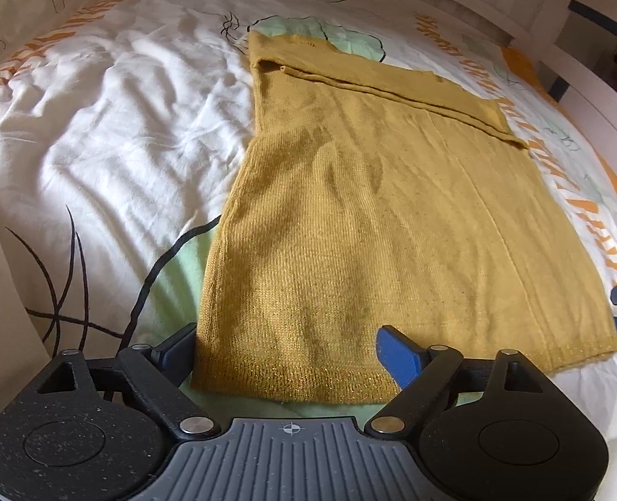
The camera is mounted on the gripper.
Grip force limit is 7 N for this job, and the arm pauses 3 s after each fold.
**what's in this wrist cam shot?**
A mustard-yellow knitted cloth lies on a white bed cover with green, orange and black designs, with a black gripper in the foreground.

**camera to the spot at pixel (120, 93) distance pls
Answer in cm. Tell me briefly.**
The spot at pixel (120, 93) sits about 20.8 centimetres away.

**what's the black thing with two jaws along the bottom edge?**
the robot's gripper

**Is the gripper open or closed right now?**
The gripper is open.

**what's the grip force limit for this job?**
The grip force limit is 7 N.

